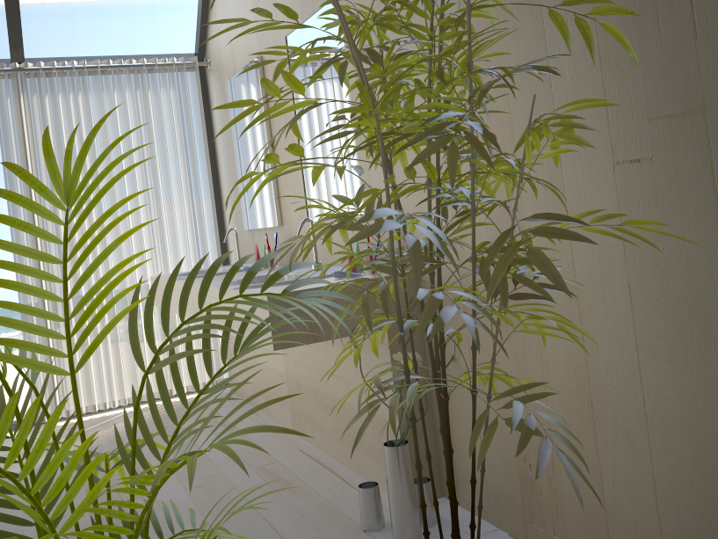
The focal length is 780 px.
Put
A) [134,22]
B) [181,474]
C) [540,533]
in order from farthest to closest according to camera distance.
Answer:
[134,22] → [181,474] → [540,533]

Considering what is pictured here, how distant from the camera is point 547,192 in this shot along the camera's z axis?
195 cm

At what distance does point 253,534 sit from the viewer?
2.61 metres

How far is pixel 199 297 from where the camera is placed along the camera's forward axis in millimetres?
1253

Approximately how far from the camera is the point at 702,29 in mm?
1442

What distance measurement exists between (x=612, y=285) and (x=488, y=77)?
2.23ft

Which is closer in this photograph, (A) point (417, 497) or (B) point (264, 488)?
(A) point (417, 497)

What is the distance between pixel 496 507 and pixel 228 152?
9.74ft

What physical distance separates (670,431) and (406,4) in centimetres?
106

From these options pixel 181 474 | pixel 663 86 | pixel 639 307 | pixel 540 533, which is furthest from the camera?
pixel 181 474

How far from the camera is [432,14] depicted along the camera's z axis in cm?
146

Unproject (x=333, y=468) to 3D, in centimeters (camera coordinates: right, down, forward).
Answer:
(-10, 79, 318)

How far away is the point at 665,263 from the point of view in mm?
1628

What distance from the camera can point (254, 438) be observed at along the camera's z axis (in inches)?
148

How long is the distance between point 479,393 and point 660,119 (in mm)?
1102

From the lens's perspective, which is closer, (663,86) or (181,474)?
(663,86)

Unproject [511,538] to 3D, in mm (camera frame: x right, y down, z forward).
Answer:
(443, 780, 2340)

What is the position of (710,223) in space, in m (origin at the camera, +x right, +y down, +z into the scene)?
(0.68, -0.09, 1.50)

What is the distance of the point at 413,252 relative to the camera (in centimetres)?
108

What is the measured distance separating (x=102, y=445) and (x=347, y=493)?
5.47ft

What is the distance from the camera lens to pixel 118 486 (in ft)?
10.8

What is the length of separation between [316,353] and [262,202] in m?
1.12

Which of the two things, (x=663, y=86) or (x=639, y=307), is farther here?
(x=639, y=307)
